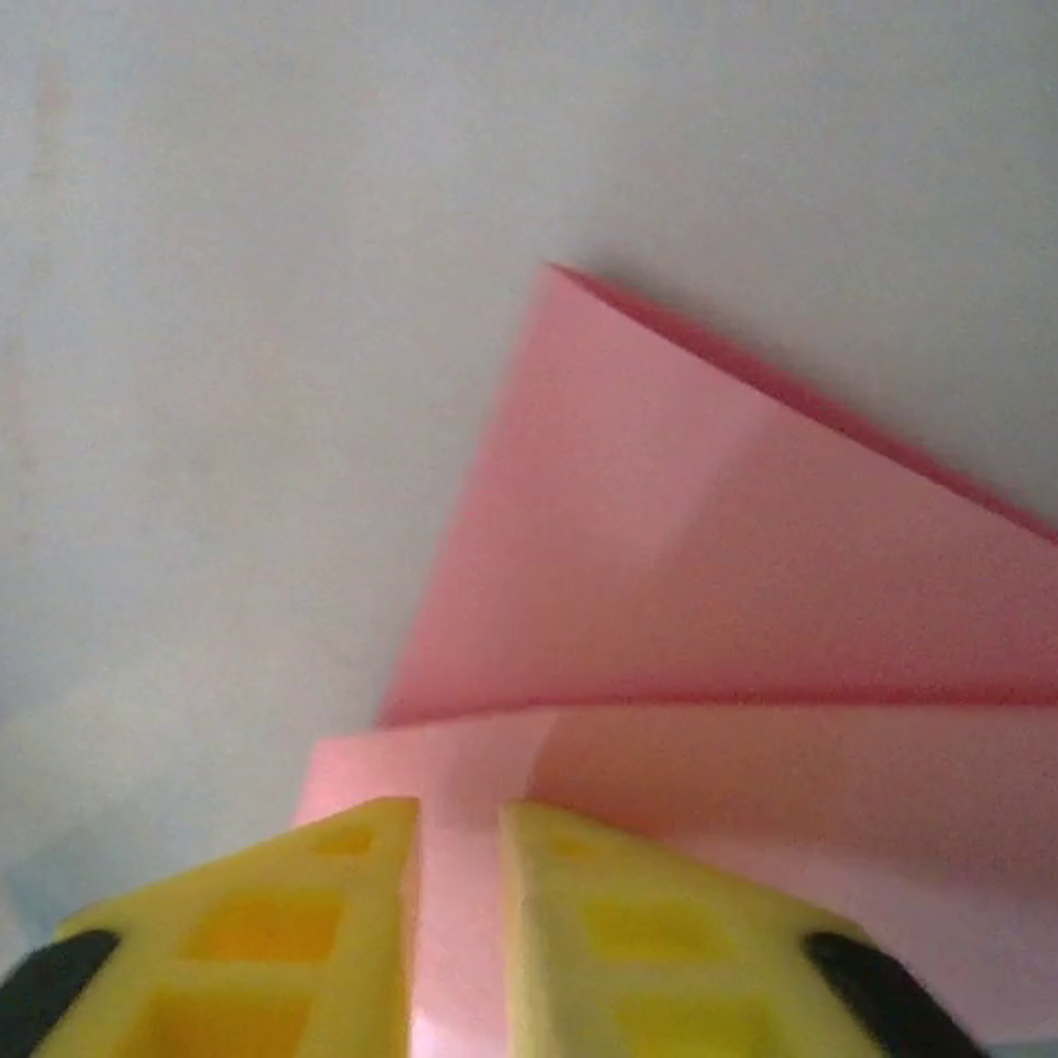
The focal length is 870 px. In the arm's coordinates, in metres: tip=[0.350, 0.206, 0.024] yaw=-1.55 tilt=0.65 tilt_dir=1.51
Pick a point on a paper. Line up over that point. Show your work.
Paper: at (679, 530)
Where the gripper would land: (515, 790)
Error right in the image ≈ 0.016 m
Error up in the image ≈ 0.038 m
Image right, in the arm's axes = (cos(yaw), sin(yaw)) = (cos(-1.55), sin(-1.55)) = (0.021, -1.000)
Image up, in the arm's axes = (-sin(yaw), cos(yaw)) = (1.000, 0.021)
Move = error right * image right + error up * image up = 0.016 * (0.021, -1.000) + 0.038 * (1.000, 0.021) = (0.038, -0.015) m
Goal = tip + move = (0.350, 0.206) + (0.038, -0.015) = (0.388, 0.191) m
Length of the move = sqrt(0.038^2 + (-0.015)^2) = 0.041 m
Lined up before the move (within 0.02 m)? 0.041 >= 0.02, so no
